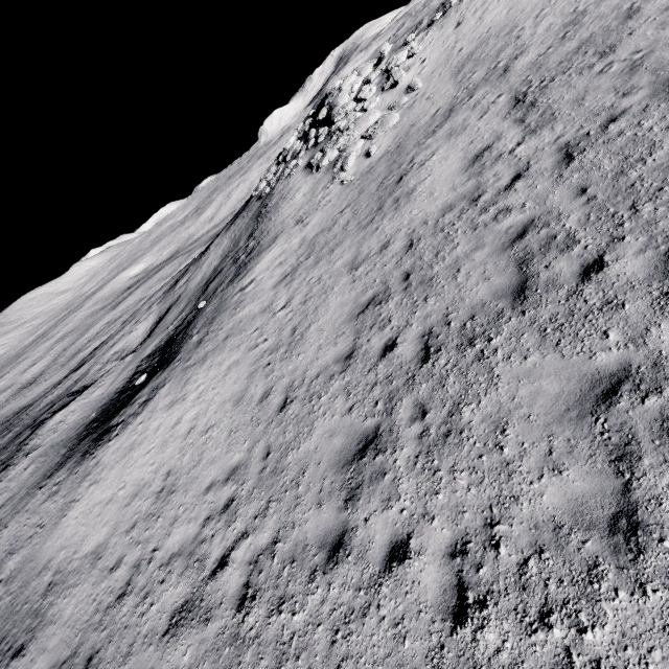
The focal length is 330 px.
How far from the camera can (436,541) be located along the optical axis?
4.93 m

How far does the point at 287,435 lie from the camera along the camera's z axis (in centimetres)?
823

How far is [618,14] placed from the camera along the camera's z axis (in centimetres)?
980

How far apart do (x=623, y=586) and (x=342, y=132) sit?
20.6 meters

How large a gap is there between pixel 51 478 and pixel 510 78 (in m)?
24.3

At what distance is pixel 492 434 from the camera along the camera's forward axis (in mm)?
5336

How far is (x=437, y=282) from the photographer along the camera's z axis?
823 centimetres

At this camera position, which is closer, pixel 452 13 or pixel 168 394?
pixel 168 394

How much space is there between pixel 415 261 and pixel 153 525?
10.2 meters

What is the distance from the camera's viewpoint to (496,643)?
3.95 m

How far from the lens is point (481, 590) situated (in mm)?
4305

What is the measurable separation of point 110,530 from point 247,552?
239 inches

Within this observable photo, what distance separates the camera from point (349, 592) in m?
5.24

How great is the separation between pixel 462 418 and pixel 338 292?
6.14m

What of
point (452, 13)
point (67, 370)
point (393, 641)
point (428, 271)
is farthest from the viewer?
point (67, 370)

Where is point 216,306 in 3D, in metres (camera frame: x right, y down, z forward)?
(-5.90, -1.39, 16.78)

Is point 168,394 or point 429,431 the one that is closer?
point 429,431

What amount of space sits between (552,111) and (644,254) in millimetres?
6167

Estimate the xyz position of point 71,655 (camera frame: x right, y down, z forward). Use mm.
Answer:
(-6119, 7481, 7785)

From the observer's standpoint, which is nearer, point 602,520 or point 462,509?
point 602,520

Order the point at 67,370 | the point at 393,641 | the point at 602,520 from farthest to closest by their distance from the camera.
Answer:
1. the point at 67,370
2. the point at 393,641
3. the point at 602,520

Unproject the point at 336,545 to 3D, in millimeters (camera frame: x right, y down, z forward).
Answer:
(27, 3670, 5828)

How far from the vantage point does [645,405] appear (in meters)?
4.41
